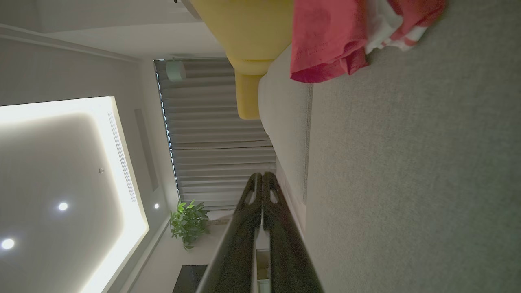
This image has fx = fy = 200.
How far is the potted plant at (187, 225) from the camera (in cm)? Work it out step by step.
Actual span ≈ 58.2 cm
Endpoints: (171, 228), (206, 222)
Apparent span = √((206 − 171)² + (228 − 222)²) = 36 px
Depth = focal length × actual span ÷ apparent span = 200 × 58.2 ÷ 36 = 323.3 cm
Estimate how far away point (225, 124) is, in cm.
363.9
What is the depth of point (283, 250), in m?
0.06
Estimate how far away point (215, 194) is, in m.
4.11
